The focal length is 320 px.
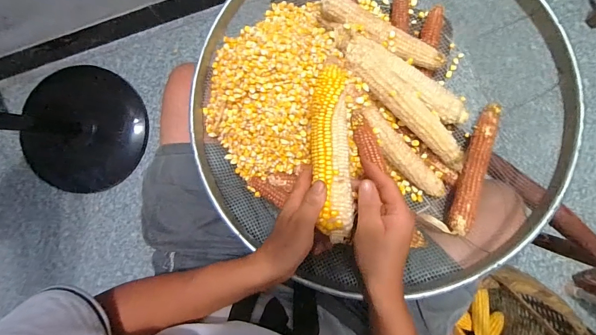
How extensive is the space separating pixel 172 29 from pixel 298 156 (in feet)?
2.259

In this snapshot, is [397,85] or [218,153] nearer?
[397,85]

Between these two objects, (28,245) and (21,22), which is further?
(28,245)

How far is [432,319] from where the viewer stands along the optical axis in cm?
46.5

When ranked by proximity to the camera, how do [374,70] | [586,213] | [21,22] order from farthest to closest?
[586,213]
[21,22]
[374,70]

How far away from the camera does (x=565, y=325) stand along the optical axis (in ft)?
1.924

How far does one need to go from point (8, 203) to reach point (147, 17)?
0.650 meters

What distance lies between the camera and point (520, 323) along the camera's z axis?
769 mm

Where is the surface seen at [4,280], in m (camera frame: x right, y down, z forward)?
(-0.794, 0.305, 0.860)

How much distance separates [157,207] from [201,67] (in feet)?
0.714

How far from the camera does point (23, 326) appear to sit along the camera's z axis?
25.5cm

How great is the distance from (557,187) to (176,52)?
93.1cm

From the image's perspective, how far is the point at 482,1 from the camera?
0.873m

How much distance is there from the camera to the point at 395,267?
1.158ft

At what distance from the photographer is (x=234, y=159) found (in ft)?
1.602

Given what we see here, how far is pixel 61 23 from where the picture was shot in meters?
0.808

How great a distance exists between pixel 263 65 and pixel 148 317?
35.4cm

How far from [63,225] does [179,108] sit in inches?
26.51

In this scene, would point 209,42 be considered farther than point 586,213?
No

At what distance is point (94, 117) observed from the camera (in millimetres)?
925

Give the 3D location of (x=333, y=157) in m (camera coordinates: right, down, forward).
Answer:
(0.042, -0.013, 0.389)

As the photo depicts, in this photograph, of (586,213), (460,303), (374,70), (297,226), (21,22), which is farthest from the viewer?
(586,213)

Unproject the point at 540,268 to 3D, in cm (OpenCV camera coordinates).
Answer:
(65.5, 27.1, 87.9)
